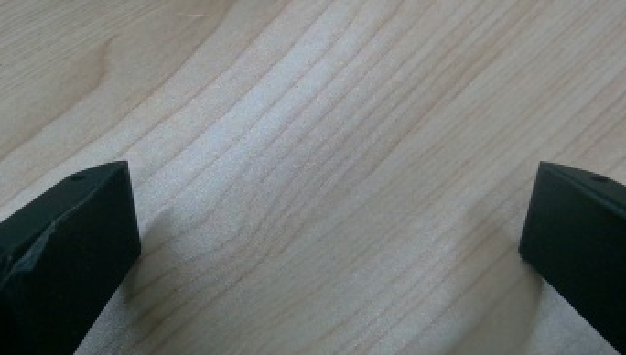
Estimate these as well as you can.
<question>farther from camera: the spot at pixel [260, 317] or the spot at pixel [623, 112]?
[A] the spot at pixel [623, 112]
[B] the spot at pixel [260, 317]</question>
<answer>[A]</answer>
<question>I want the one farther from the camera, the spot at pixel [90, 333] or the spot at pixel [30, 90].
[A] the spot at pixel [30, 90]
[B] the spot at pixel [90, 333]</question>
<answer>[A]</answer>
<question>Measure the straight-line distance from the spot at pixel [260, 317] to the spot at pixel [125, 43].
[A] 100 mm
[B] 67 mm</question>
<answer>[A]</answer>
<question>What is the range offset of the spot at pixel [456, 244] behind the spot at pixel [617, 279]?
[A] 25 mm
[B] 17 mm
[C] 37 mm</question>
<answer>[C]</answer>
